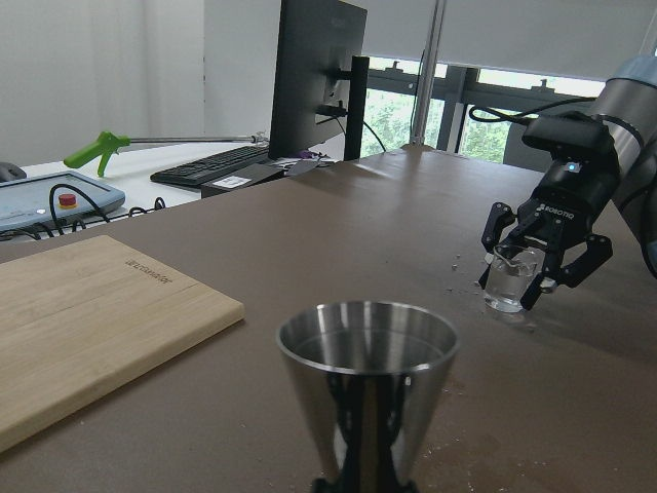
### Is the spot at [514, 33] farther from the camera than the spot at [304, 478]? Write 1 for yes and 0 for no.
1

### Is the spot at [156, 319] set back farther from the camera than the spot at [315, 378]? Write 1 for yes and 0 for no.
1

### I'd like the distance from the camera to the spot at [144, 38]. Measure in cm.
239.5 centimetres

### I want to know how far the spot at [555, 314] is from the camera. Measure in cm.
54.4 centimetres

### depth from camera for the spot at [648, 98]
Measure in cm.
51.4 centimetres

